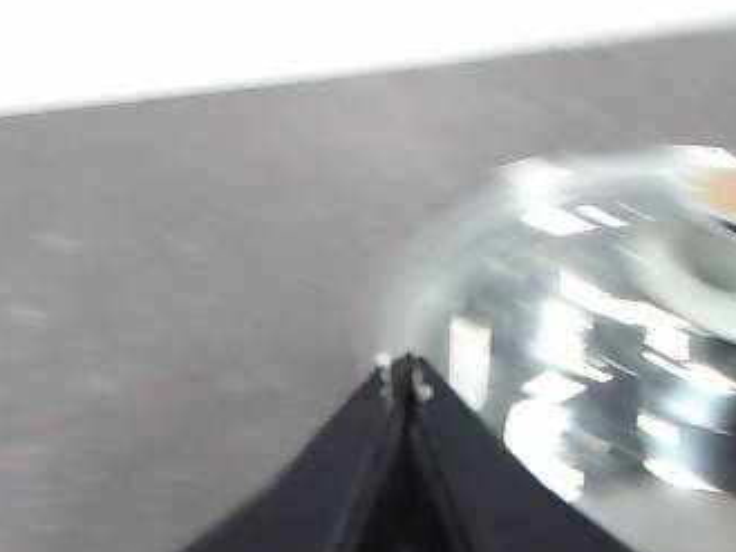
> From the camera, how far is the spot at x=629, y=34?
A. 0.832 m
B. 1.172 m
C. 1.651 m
A. 0.832 m
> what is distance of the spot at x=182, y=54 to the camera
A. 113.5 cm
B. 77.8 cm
B. 77.8 cm
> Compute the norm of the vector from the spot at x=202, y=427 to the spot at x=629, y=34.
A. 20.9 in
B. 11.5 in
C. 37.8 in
A. 20.9 in
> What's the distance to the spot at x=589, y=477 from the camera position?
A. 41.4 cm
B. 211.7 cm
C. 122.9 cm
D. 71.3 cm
A. 41.4 cm
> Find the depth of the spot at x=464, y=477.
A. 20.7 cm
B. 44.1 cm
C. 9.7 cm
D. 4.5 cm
C. 9.7 cm
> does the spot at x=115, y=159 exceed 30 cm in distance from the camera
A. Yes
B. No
A. Yes
